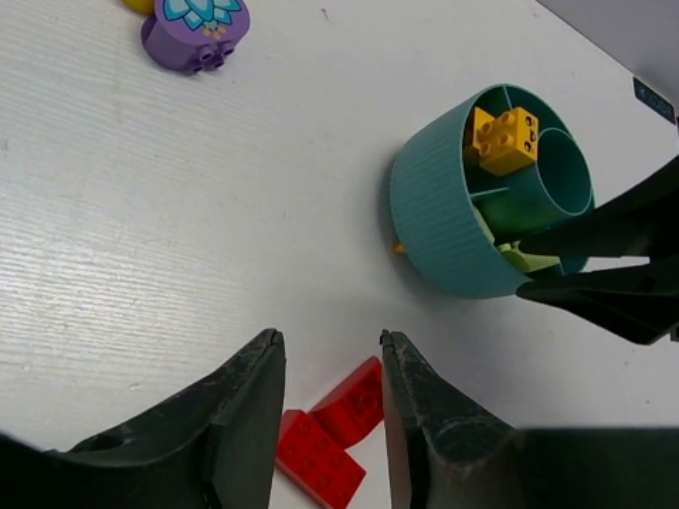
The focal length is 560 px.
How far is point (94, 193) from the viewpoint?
1.042 feet

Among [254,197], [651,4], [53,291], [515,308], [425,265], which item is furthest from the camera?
[651,4]

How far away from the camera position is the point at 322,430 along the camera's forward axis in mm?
339

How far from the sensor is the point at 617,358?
0.570m

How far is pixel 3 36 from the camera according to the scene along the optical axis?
0.311 metres

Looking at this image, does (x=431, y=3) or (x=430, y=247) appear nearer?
(x=430, y=247)

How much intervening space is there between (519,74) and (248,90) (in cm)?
32.8

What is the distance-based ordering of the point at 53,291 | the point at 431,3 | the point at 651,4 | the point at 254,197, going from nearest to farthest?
the point at 53,291, the point at 254,197, the point at 431,3, the point at 651,4

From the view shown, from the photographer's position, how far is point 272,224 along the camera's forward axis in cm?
37.7

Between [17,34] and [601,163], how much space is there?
1.913ft

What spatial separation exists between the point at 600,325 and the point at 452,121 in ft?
0.526

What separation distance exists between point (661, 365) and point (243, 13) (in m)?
0.570

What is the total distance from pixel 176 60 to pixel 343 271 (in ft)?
0.576

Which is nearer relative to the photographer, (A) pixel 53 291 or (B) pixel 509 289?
(A) pixel 53 291

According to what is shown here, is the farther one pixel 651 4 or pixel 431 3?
pixel 651 4

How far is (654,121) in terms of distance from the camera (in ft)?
2.459

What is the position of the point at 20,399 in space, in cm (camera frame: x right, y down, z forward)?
(-15.7, 7.1, 27.3)

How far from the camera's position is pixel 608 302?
299 millimetres

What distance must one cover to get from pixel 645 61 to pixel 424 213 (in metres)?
0.542

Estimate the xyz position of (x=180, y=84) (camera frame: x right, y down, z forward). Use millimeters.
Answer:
(-102, -109, 364)

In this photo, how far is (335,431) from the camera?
0.348 metres

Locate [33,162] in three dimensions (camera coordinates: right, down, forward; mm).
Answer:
(-165, -49, 303)

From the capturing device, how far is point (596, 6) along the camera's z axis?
64.9 centimetres
